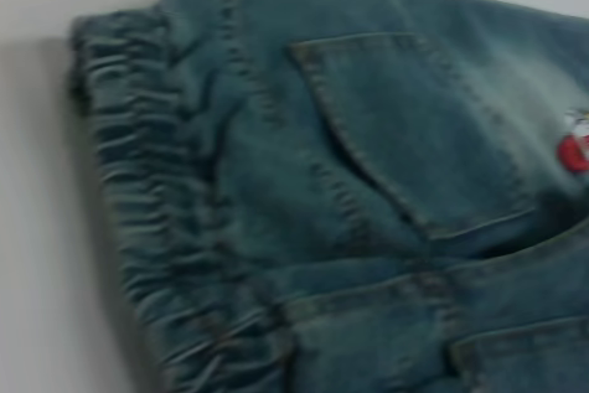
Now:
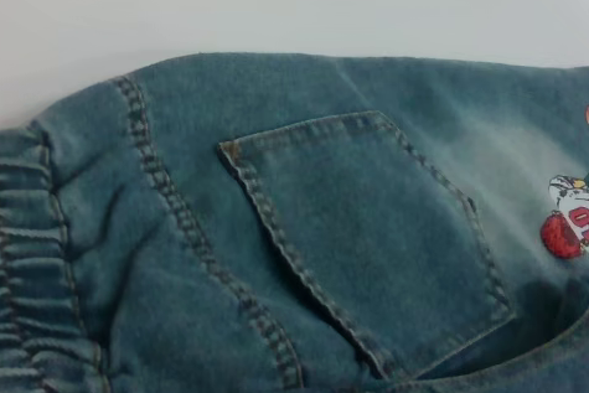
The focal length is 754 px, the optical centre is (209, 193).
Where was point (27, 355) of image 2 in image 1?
[148, 187]
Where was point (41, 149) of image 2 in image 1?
[162, 30]
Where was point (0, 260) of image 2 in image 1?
[133, 113]
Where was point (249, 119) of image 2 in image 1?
[315, 29]
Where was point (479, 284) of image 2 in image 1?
[502, 182]
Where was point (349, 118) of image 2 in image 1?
[394, 36]
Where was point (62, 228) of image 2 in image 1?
[177, 94]
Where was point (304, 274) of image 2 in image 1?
[358, 154]
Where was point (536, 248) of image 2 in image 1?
[551, 160]
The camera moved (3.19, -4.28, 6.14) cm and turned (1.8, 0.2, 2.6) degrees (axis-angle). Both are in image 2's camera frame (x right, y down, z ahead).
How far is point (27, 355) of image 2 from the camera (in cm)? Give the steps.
Same point in image 1: (148, 187)
Lens distortion: small
Without the rotation = (148, 187) rotated by (-1.8, -0.2, -2.6) degrees = (146, 214)
Disparity in y = 214 - 355 = -141 px
Pixels from centre = 214 - 193 = 21 px
Depth = (focal length × move down - pixels from centre × move ahead) / disparity = (754 × (-4.28) - 21 × 6.14) / (-141) = (-3227.12 - 128.94) / (-141) = -3356.06 / (-141) = 23.8 cm
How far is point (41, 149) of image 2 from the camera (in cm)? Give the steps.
Same point in image 1: (162, 30)
Lens distortion: small
Without the rotation = (162, 30) rotated by (-1.8, -0.2, -2.6) degrees = (153, 57)
Disparity in x = 153 - 41 = 112 px
Pixels from centre = 153 - 209 = -56 px
Depth = (focal length × move right - pixels from centre × move ahead) / disparity = (754 × 3.19 - (-56) × 6.14) / 112 = (2405.26 - (-343.84)) / 112 = 2749.1 / 112 = 24.5 cm
